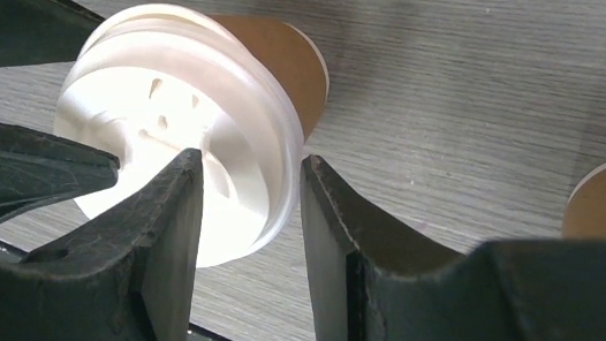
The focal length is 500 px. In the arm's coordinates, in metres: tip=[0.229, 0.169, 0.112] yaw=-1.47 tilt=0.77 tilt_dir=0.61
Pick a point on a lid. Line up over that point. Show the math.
Lid: at (174, 122)
Where the gripper would land: (250, 164)
Offset right in the image: about -0.022 m
Offset up in the image: about 0.012 m
Image right, in the arm's axes = (cos(yaw), sin(yaw)) = (cos(-1.47), sin(-1.47)) = (0.101, -0.995)
Image up, in the arm's axes = (-sin(yaw), cos(yaw)) = (0.995, 0.101)
Move = offset right * image right + offset up * image up = -0.022 * (0.101, -0.995) + 0.012 * (0.995, 0.101) = (0.010, 0.023) m
Goal = tip + move = (0.229, 0.169) + (0.010, 0.023) = (0.239, 0.192) m
Length of the move = sqrt(0.010^2 + 0.023^2) = 0.025 m
Lined up to begin with (within 0.02 m)? 0.025 >= 0.02, so no
